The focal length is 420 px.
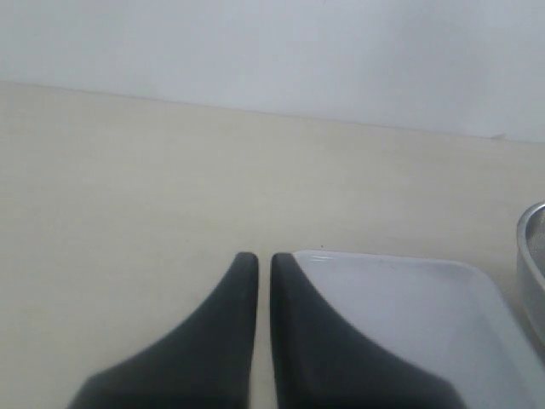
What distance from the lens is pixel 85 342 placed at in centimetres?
31.1

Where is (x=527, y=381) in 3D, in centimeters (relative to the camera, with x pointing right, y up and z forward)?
(19.2, -14.6, 31.5)

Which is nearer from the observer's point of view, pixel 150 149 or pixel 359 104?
pixel 150 149

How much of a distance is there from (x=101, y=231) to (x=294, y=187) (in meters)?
0.226

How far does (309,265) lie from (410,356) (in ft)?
0.383

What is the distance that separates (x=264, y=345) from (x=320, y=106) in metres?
0.459

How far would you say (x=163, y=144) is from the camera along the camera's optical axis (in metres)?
0.582

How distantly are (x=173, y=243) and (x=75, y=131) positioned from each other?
0.283 metres

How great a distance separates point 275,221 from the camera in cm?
45.6

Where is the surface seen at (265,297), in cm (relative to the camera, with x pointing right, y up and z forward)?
(-0.1, -3.1, 11.5)

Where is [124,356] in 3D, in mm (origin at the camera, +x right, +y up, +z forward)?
(-105, -123, 304)

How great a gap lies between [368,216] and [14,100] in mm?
565

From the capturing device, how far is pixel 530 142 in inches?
27.75

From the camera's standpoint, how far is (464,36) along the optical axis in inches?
24.18

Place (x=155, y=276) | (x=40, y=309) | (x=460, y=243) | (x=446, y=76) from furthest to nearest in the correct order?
(x=446, y=76)
(x=460, y=243)
(x=155, y=276)
(x=40, y=309)

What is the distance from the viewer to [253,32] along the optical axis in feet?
2.093

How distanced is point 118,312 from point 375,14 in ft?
1.696

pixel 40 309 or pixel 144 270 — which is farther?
pixel 144 270

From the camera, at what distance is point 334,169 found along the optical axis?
56.9cm

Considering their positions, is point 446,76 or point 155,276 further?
point 446,76

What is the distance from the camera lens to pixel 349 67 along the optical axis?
656 mm

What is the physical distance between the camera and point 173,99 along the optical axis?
71.3 centimetres

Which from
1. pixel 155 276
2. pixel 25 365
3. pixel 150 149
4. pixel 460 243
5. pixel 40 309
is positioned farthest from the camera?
pixel 150 149
